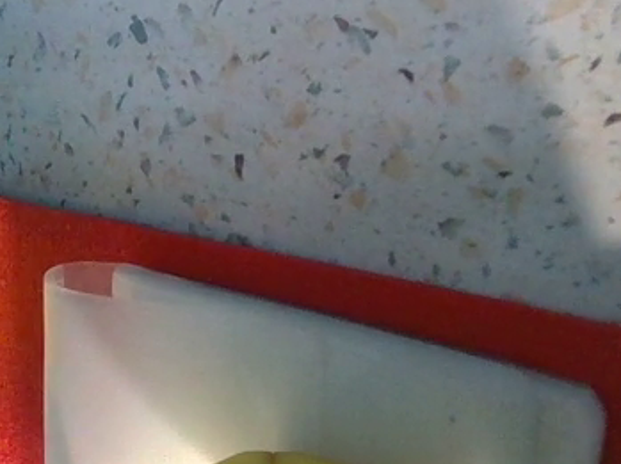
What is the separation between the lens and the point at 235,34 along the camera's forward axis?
0.099 meters

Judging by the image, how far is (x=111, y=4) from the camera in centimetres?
11.3

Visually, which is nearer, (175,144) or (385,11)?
(385,11)

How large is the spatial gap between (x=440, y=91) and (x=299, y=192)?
0.024 metres

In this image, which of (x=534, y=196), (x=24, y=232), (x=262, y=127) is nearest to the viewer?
(x=534, y=196)

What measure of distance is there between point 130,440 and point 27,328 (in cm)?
3.8

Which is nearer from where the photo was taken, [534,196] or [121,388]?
[534,196]

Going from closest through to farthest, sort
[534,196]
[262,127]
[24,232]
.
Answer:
[534,196] < [262,127] < [24,232]

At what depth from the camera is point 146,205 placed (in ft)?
0.376

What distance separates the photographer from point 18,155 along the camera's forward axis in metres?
0.134

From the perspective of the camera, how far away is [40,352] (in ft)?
0.442

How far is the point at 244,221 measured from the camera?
0.103 metres

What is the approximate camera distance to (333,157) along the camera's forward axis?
93 mm

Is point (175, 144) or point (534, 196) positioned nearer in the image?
point (534, 196)

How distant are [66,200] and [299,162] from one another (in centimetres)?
5.4

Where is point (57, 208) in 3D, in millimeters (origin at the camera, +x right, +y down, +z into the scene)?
(-47, -4, 126)

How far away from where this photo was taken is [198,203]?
10.8 centimetres

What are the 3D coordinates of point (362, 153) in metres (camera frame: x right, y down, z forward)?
(0.007, -0.010, 0.090)

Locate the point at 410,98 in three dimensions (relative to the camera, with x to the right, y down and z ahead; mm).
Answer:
(12, -16, 85)

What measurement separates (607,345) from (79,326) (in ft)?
0.280

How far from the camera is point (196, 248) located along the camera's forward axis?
0.107m
